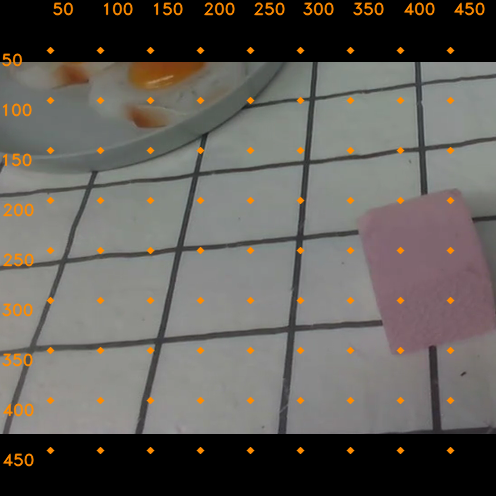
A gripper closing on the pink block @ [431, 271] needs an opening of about 3.6cm.
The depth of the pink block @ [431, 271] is 24.7cm.
